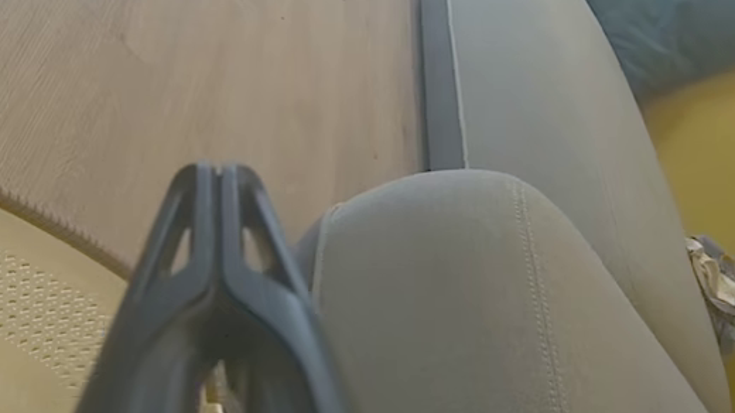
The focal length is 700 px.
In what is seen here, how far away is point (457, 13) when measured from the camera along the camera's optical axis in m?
1.581

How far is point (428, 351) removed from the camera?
64.0 centimetres

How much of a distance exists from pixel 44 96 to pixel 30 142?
0.056 meters

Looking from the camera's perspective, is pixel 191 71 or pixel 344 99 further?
pixel 344 99

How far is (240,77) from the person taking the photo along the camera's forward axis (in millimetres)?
957

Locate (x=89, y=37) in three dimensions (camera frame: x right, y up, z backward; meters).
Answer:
(-0.304, 0.183, -0.711)

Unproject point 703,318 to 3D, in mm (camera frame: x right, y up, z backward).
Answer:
(537, -176, -1276)

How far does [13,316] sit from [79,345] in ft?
0.178

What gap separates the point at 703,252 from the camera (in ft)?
4.527

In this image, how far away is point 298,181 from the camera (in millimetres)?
1012

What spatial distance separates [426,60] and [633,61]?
1.881 feet

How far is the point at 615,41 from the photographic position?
72.54 inches

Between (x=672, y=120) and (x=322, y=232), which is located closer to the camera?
(x=322, y=232)

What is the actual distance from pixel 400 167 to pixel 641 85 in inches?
31.53

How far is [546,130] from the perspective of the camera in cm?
127.7

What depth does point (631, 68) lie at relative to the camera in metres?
1.809

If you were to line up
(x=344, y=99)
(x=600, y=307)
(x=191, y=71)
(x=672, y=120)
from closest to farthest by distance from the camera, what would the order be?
(x=600, y=307) → (x=191, y=71) → (x=344, y=99) → (x=672, y=120)

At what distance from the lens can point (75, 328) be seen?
0.504 meters

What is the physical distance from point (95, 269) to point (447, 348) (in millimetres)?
313

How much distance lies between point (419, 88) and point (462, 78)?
0.142 meters

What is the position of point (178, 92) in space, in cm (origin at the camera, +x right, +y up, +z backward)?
(-23.1, 13.8, -82.2)

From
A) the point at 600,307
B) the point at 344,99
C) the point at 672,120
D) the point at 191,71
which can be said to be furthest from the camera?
the point at 672,120
